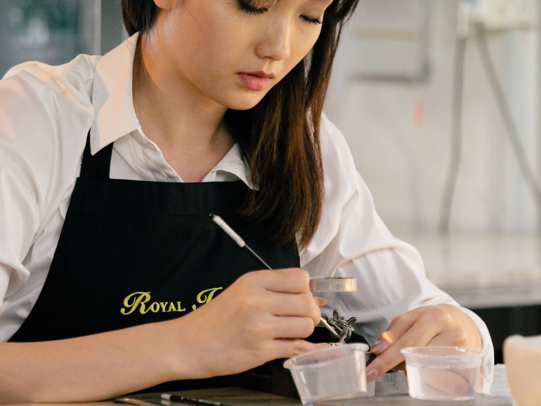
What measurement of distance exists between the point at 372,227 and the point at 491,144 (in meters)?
2.55

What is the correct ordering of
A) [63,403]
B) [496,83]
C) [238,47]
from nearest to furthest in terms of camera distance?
1. [63,403]
2. [238,47]
3. [496,83]

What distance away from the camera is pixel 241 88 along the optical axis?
5.42 feet

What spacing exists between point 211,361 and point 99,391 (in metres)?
0.11

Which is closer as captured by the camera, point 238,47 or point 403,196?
point 238,47

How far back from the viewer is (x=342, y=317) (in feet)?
5.19

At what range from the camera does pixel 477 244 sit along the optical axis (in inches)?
158

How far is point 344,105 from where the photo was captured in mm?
4245

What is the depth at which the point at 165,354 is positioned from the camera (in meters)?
1.35

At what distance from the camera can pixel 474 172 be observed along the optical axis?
430 centimetres

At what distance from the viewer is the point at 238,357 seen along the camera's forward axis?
1335 millimetres

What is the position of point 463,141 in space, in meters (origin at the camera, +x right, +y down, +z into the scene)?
(0.61, -0.20, 4.29)

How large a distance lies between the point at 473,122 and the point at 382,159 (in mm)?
310

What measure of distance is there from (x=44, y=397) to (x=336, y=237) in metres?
0.58

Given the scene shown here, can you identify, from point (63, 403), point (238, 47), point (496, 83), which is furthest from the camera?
point (496, 83)

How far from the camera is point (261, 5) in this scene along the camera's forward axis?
1583mm

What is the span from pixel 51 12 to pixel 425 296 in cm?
173

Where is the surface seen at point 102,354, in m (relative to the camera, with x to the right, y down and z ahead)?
(-0.17, 0.15, 1.35)

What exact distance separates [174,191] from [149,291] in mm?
135

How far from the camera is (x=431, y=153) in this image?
4298 mm

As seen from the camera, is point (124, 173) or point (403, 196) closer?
point (124, 173)

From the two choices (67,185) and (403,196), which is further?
(403,196)

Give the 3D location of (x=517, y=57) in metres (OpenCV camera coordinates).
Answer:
(0.79, -0.46, 4.28)
